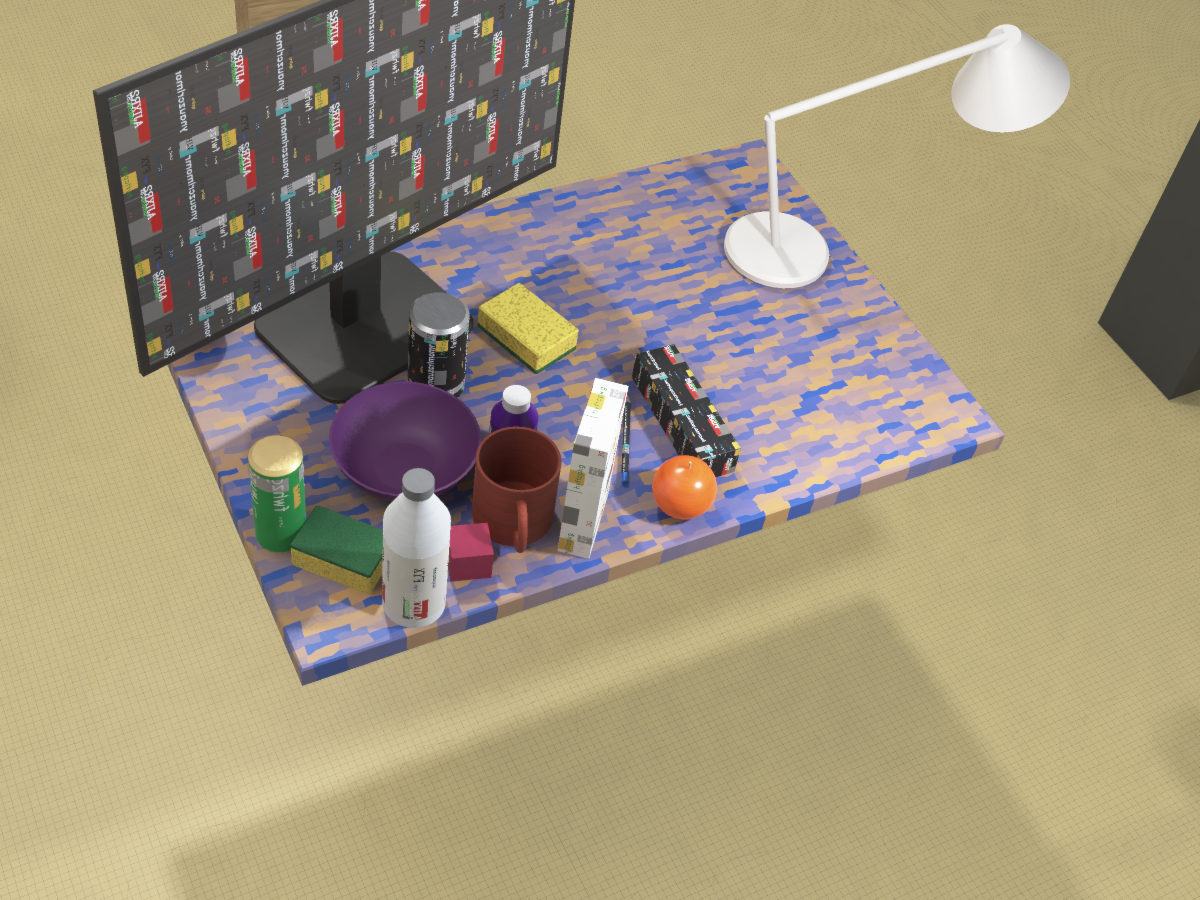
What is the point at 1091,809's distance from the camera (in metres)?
2.43

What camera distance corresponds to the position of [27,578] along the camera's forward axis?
2.49 m

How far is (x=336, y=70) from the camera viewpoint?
153.2 centimetres

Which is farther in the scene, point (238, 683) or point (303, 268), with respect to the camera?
point (238, 683)

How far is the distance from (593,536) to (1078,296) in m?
1.91

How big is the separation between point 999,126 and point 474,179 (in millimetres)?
655

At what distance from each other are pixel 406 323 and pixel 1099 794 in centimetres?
137.5

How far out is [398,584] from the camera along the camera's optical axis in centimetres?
152.7

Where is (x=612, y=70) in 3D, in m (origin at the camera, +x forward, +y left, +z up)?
(3.542, -0.029, 0.866)

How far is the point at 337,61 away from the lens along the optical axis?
1.52m

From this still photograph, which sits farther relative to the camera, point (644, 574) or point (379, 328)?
point (644, 574)

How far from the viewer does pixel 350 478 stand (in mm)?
1628

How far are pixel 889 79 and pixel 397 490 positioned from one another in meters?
0.76

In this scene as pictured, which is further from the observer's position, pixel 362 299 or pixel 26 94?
pixel 26 94

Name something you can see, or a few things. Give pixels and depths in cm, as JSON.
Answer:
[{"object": "sponge", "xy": [527, 328], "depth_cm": 182.6}, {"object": "block", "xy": [470, 552], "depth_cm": 159.7}]

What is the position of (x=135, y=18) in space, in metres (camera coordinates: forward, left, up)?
(3.468, 1.038, 0.964)

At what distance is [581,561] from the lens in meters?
1.66

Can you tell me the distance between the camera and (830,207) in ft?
10.87
